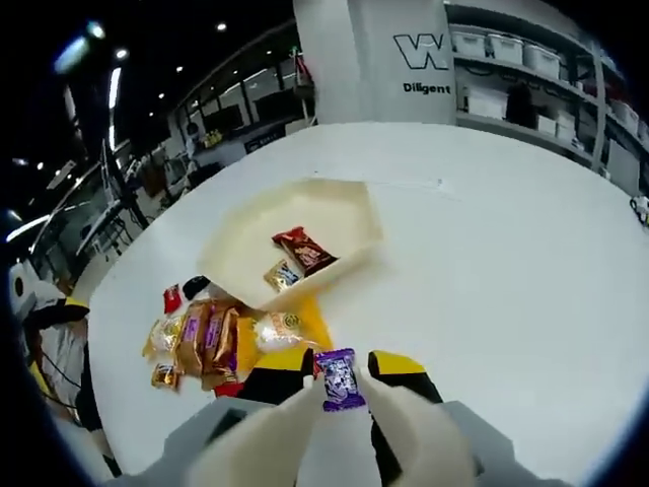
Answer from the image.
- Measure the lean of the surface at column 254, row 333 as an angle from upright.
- 79 deg
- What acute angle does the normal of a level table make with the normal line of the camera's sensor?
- 51 deg
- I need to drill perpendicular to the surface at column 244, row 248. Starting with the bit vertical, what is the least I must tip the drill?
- 2 deg
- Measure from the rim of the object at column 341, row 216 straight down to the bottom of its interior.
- 1 inch
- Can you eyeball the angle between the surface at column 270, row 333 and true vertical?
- 78 deg
